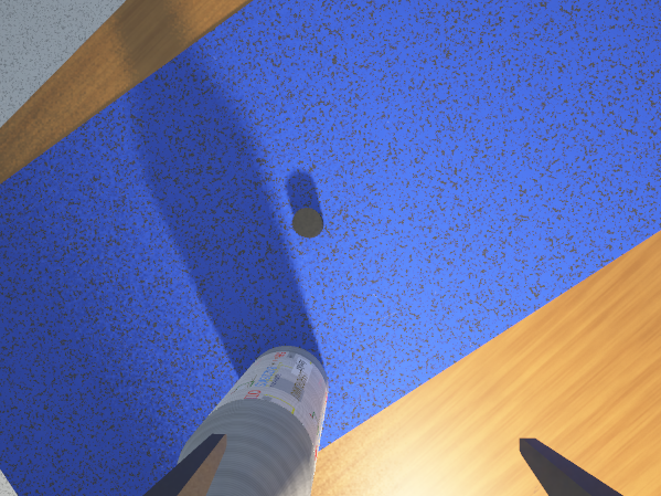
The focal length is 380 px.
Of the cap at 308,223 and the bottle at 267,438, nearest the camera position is the bottle.
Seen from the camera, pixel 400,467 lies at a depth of 26.3 cm.
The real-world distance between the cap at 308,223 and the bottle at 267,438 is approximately 13.2 cm.
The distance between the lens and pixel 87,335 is 27.4 cm.
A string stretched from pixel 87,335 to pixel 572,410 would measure 34.2 cm.
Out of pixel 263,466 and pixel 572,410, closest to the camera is pixel 263,466.
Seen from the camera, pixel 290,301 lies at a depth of 26.5 cm.
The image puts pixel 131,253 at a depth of 27.1 cm.
